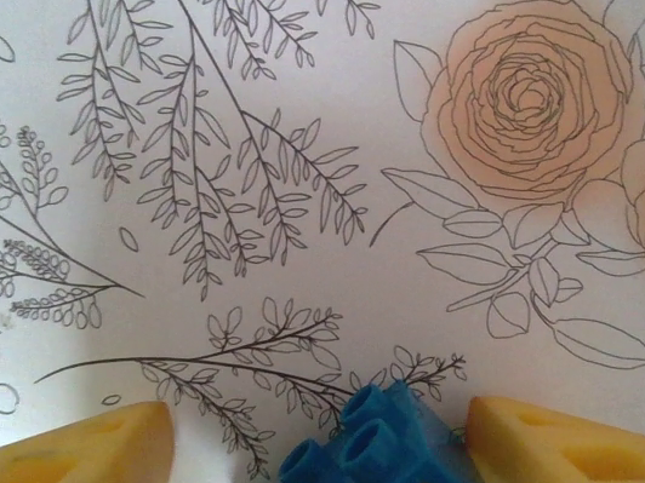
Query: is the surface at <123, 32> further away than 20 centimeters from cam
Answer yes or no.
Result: no
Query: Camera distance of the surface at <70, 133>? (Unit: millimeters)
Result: Depth: 95 millimeters.
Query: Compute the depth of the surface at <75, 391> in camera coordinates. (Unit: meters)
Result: Estimated at 0.098 meters.
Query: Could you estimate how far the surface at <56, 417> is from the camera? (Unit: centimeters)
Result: That's 9.8 centimeters.
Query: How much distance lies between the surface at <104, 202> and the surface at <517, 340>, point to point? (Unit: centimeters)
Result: My estimate is 8.7 centimeters.
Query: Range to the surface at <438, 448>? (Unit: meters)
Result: Estimated at 0.072 meters.
